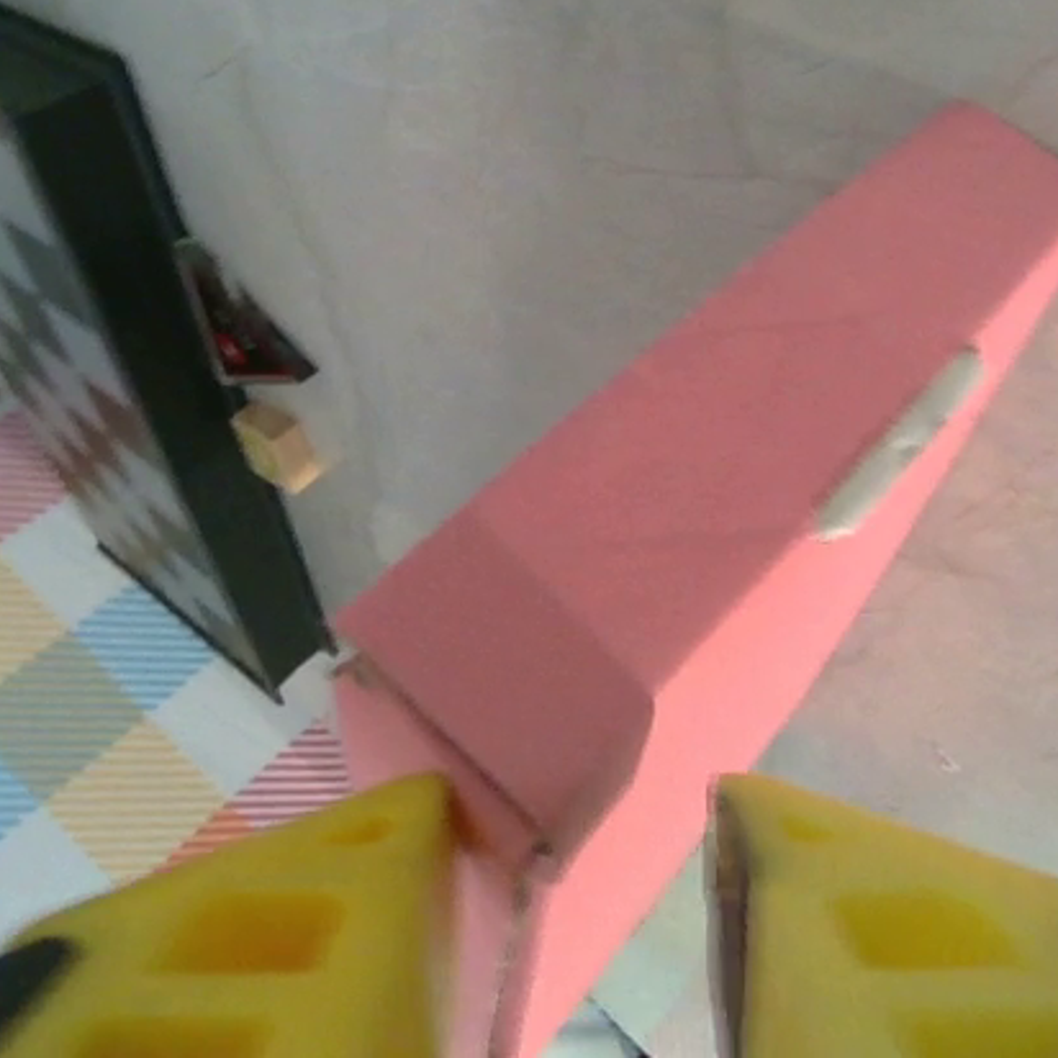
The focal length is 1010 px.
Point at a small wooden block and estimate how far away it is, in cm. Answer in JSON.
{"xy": [278, 448], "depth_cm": 40.9}
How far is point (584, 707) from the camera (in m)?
0.095
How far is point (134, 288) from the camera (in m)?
0.368
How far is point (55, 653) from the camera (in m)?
0.740
